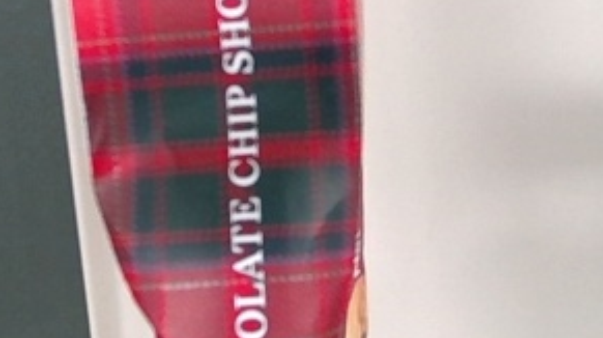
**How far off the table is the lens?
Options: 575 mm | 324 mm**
324 mm

